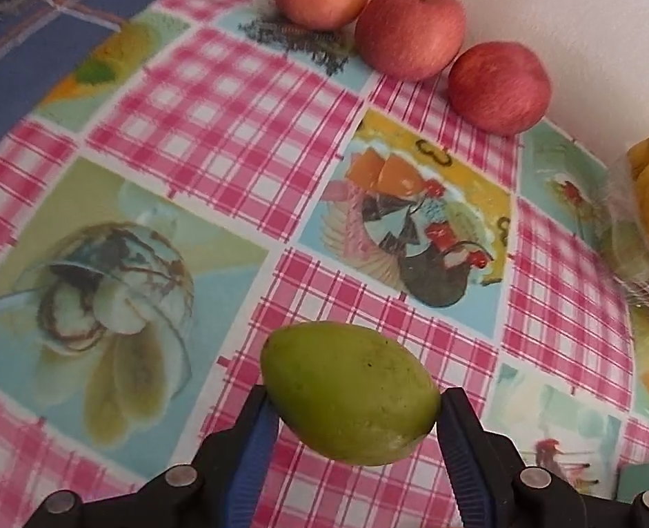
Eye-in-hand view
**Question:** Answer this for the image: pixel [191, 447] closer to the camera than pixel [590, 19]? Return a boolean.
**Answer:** true

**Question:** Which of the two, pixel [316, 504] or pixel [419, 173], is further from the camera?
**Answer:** pixel [419, 173]

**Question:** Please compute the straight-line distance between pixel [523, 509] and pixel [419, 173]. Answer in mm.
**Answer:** approximately 204 mm

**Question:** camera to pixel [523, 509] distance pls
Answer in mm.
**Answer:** approximately 64 mm

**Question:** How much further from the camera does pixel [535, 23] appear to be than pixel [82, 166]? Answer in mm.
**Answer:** approximately 98 mm

